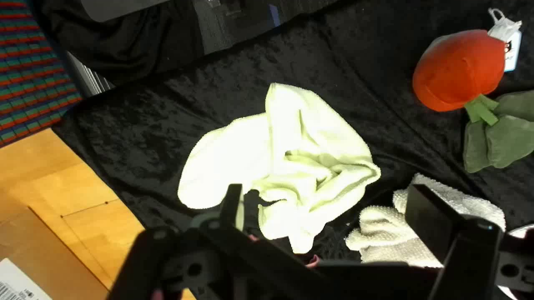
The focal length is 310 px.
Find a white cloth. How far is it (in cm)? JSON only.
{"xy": [290, 151], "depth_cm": 39.6}
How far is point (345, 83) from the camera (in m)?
0.373
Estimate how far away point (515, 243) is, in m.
0.112
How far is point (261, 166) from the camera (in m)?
0.380
